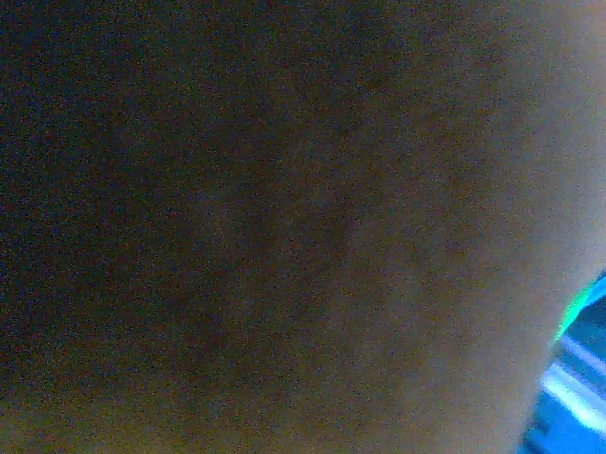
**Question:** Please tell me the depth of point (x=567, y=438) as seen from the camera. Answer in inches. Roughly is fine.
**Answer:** 24

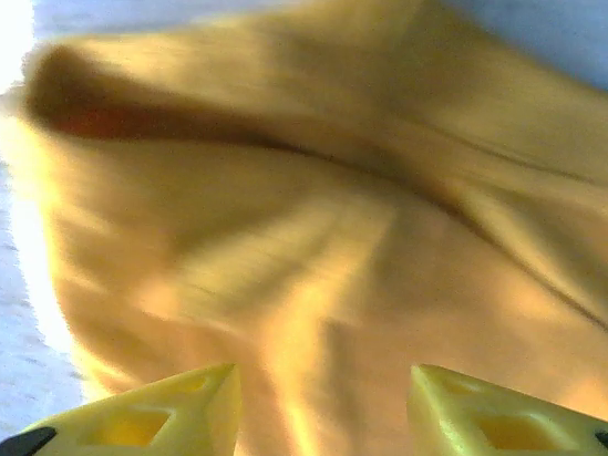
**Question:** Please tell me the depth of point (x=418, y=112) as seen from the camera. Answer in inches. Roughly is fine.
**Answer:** 4

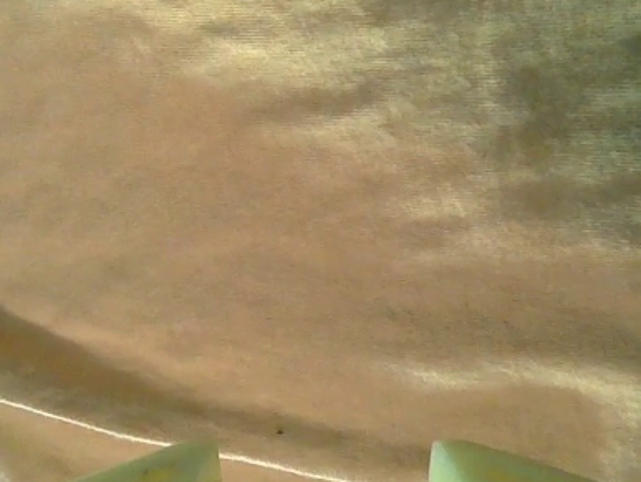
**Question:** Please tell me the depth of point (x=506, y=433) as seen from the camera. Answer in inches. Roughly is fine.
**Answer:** 6

